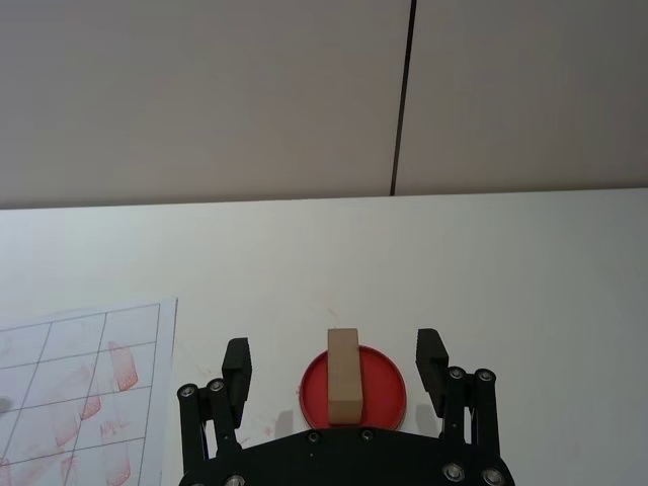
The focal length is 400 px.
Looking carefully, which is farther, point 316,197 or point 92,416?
point 316,197

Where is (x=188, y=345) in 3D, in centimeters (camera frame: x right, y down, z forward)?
(-9.4, 7.2, 27.9)

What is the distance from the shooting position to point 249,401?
254 millimetres

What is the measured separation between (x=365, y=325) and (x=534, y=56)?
23.9cm

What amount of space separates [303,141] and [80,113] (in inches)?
7.36

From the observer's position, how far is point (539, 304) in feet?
0.98

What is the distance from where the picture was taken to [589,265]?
32.1 centimetres

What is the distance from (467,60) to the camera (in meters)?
0.30

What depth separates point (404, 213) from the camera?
36.1 centimetres

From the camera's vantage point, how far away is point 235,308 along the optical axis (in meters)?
0.30

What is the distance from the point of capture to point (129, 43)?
0.29 m

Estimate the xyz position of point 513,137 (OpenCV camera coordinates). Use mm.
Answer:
(166, -92, 344)

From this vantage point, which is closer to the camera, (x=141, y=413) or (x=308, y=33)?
(x=141, y=413)

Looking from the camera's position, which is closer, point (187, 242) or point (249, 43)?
point (249, 43)

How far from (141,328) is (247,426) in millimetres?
109

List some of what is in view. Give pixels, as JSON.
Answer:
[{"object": "stamp", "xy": [345, 375]}]

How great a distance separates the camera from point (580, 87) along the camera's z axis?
1.032 feet

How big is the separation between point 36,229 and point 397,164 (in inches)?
13.11
